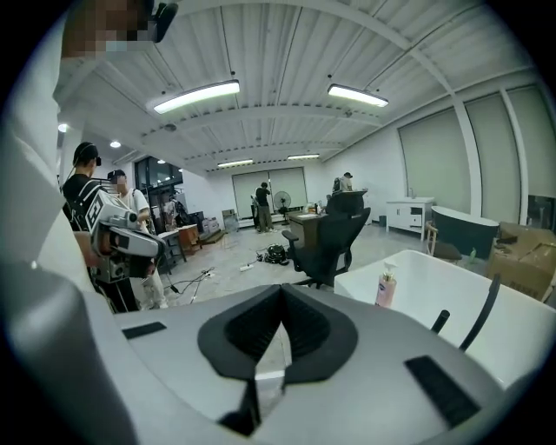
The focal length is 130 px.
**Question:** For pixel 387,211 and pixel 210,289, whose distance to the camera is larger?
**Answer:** pixel 387,211

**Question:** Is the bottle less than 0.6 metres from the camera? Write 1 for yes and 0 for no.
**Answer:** 1

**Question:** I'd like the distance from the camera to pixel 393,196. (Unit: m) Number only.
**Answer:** 2.78

